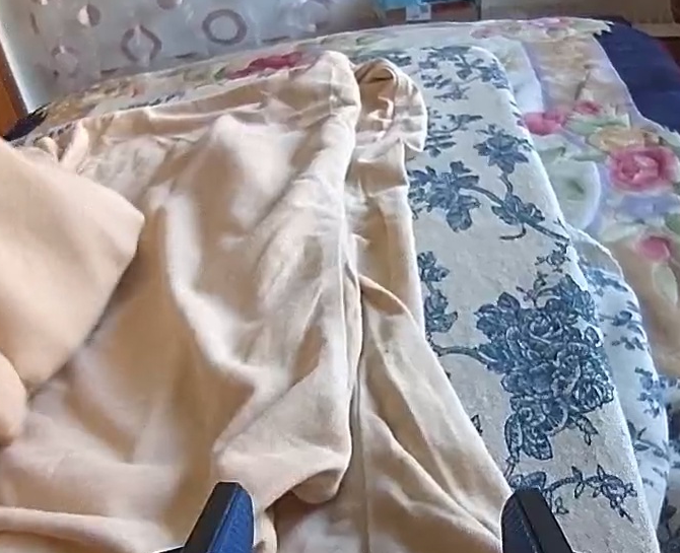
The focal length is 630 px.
Which of the spot at pixel (190, 526) or the spot at pixel (188, 369) is the shorter distance from the camera?
Of the spot at pixel (188, 369) and the spot at pixel (190, 526), the one nearer the lens is the spot at pixel (190, 526).

Compute the depth of the spot at pixel (140, 128) in camera coordinates.
From the lens, the spot at pixel (140, 128) is about 41.1 cm away.

how far away is the spot at pixel (17, 51) from the camera in this shot
In camera coordinates, the spot at pixel (17, 51) has a depth of 218.5 cm.

